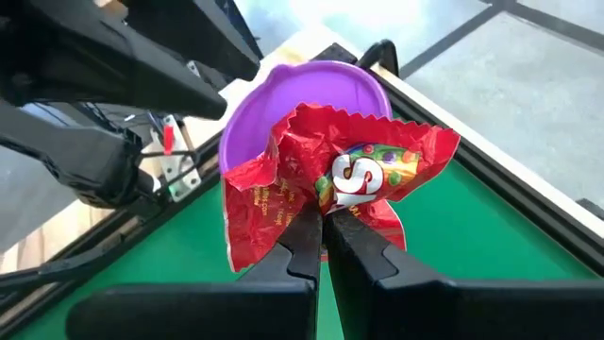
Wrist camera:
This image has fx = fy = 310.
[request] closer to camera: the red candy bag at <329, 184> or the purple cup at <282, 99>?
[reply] The red candy bag.
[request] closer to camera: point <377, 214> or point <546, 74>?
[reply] Point <377, 214>.
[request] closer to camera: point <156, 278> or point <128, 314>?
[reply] Point <128, 314>.
